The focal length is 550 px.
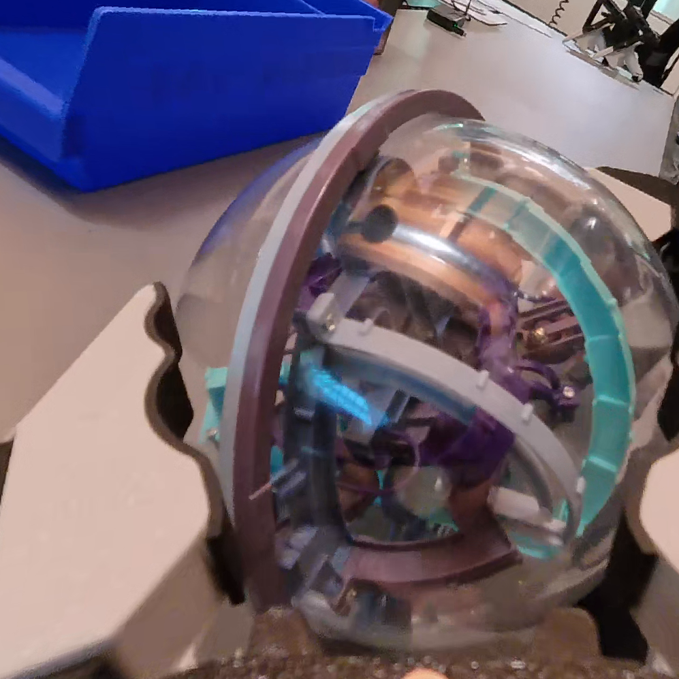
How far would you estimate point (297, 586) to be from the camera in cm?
11.7

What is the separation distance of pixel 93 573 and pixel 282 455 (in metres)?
0.048

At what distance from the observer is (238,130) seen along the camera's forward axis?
39.5 centimetres

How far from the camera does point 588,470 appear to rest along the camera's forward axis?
121 mm

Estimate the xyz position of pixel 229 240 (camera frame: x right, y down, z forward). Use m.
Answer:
(-0.026, -0.025, 0.140)

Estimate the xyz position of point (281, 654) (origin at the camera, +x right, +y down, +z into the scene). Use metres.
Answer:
(-0.005, 0.032, 0.059)

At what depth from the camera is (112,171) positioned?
329 mm

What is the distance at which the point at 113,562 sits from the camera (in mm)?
72

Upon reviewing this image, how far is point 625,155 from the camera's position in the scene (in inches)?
32.35

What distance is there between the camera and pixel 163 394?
10.0 cm

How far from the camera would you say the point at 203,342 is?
13.3cm

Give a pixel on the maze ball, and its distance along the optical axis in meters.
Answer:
(425,384), 0.114 meters
